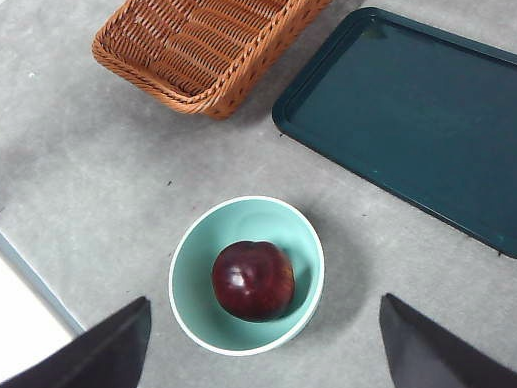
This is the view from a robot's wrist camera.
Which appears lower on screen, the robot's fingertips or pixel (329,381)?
Pixel (329,381).
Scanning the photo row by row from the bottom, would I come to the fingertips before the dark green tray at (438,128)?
Yes.
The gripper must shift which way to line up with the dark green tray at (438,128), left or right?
Right.
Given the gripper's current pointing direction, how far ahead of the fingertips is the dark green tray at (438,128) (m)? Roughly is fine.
0.28 m.
